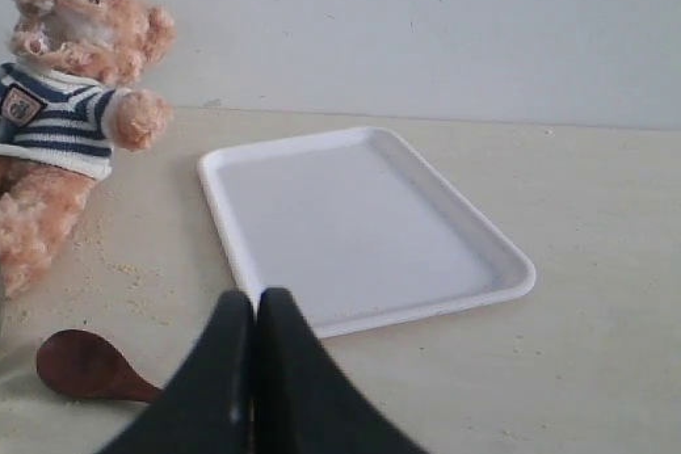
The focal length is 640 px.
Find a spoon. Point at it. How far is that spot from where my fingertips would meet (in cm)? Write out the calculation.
Where the fingertips would meet: pixel (255, 334), depth ≈ 12.0 cm
Spoon: pixel (79, 364), depth ≈ 37.6 cm
Ahead = object depth - fingertip depth = 37.6 - 12.0 = 25.6 cm
Right of the fingertips ≈ -10.3 cm
Down from the fingertips ≈ 8.5 cm
Total distance = sqrt(ahead^2 + right^2 + down^2) = sqrt(25.6^2 + (-10.3)^2 + 8.5^2) = 28.9 cm
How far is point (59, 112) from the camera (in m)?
0.448
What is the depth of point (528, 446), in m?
0.332
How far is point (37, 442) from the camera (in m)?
0.344
